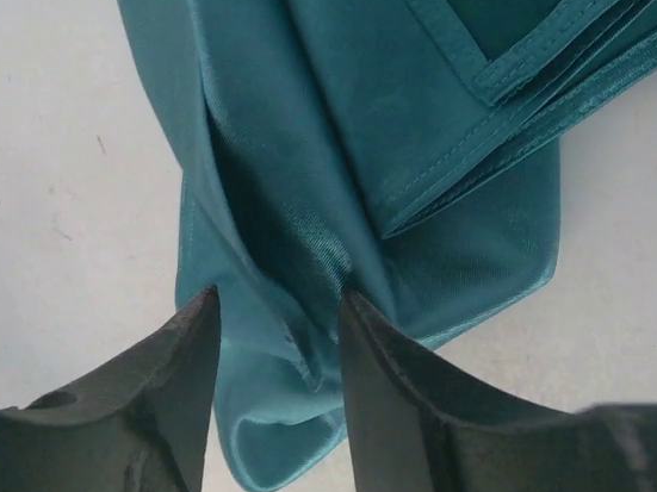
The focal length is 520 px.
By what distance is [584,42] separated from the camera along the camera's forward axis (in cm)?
13.7

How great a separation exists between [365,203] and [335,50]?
0.148ft

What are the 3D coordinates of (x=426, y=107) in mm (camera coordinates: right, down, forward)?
(27, -39, 148)

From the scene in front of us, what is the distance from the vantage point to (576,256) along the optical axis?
0.596 feet

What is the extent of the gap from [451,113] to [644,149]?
0.065 meters

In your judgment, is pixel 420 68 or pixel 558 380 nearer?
pixel 420 68

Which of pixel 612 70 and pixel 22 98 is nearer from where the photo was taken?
pixel 612 70

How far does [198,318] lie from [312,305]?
0.177ft

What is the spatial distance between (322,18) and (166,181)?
128 mm

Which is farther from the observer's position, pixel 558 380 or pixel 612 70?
pixel 558 380

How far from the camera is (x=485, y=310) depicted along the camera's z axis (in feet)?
0.545

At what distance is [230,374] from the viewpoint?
0.229 meters

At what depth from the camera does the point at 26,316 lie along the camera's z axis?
323 mm

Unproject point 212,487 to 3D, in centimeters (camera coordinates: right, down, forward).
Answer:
(-6.8, 14.2, 29.7)

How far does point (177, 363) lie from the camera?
0.089 meters

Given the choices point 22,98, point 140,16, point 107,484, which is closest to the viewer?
point 107,484

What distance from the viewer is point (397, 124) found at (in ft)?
0.492

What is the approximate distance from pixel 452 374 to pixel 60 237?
0.264 m

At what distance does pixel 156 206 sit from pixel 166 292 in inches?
1.83

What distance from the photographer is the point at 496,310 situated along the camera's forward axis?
0.168 metres

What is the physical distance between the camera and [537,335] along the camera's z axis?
0.195m

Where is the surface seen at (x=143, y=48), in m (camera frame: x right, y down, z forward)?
(-0.072, -0.077, 0.192)

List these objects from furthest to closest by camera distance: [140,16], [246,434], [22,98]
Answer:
1. [22,98]
2. [246,434]
3. [140,16]
